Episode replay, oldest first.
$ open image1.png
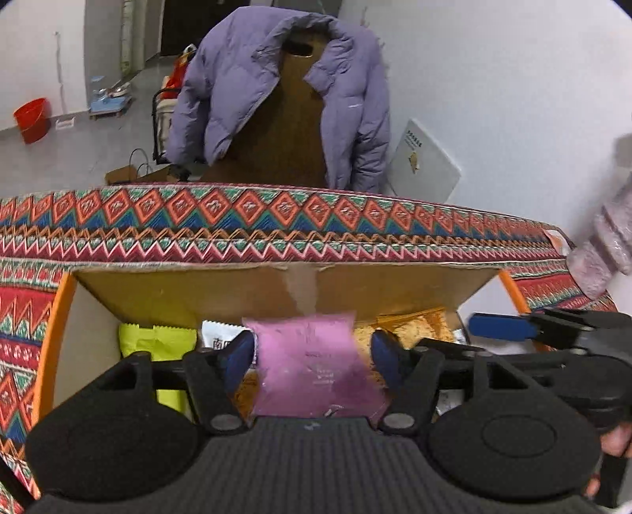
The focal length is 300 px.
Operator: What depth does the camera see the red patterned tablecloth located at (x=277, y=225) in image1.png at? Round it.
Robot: 11 inches.
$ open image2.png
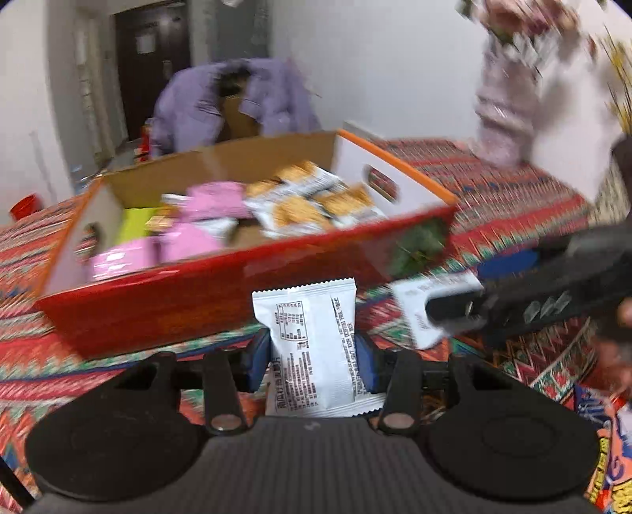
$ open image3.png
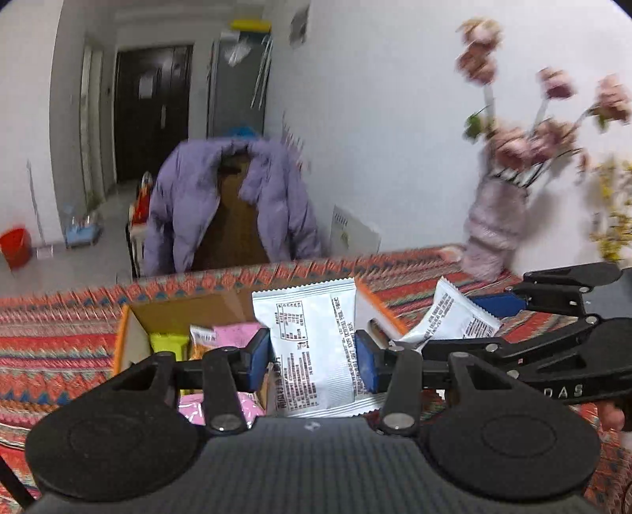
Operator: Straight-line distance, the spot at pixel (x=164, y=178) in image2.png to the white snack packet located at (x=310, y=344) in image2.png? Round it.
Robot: 12 inches.
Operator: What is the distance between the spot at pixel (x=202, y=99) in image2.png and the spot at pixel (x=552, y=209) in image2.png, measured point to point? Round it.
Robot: 42 inches.
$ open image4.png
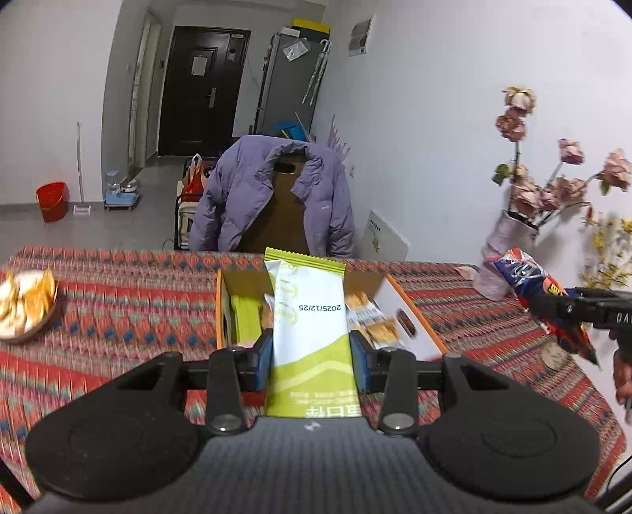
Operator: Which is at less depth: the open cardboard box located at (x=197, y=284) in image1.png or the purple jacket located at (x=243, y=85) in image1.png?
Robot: The open cardboard box.
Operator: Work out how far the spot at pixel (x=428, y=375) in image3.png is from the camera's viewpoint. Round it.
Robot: 4 inches.
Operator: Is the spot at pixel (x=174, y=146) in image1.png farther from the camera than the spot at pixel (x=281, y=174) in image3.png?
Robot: No.
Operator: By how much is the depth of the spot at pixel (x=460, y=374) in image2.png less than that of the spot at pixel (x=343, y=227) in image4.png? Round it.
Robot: 48 inches.
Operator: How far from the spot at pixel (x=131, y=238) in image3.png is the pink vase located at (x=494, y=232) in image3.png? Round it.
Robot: 56 inches.
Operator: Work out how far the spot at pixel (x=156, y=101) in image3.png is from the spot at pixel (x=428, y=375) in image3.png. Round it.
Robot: 184 inches.
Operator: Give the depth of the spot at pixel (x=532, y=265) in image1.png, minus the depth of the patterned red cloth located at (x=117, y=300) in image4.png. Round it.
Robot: -3 inches.
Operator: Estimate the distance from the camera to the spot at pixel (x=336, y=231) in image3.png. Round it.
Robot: 60 inches.
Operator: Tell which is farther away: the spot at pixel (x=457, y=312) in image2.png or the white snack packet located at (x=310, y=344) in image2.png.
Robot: The spot at pixel (x=457, y=312) in image2.png.
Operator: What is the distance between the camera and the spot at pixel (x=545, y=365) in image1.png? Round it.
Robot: 4 inches.
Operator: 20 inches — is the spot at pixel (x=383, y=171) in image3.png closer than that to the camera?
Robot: No.
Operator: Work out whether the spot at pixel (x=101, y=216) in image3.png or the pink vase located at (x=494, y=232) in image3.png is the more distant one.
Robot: The spot at pixel (x=101, y=216) in image3.png.
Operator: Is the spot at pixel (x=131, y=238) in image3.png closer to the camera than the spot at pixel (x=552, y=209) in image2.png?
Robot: No.
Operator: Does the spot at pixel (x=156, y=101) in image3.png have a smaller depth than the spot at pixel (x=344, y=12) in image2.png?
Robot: No.
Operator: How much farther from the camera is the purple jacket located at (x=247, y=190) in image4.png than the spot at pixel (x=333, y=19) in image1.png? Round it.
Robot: 22 inches.
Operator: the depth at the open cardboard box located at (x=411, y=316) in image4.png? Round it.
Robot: 20 inches.
